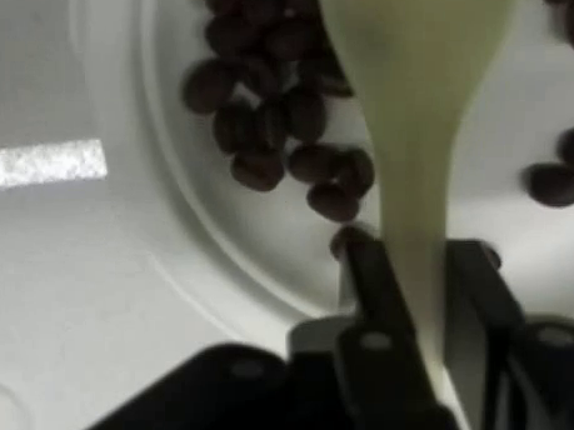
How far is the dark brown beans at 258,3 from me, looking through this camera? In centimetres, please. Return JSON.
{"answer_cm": 17.6}
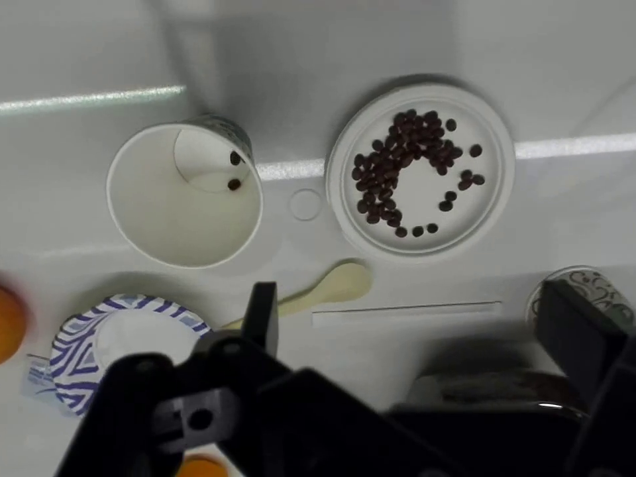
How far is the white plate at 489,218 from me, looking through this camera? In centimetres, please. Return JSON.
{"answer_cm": 40.6}
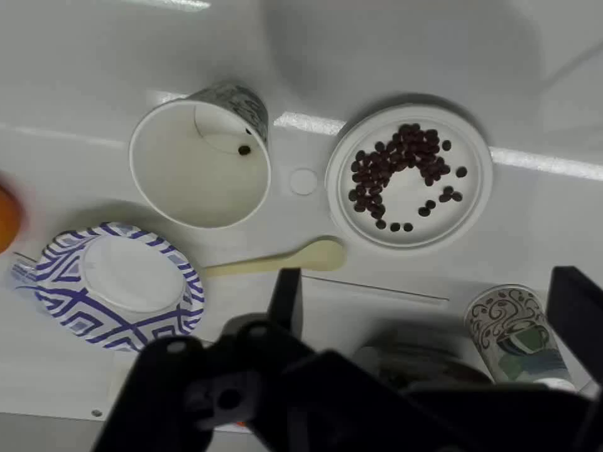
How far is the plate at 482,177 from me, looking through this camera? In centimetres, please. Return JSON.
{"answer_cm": 40.5}
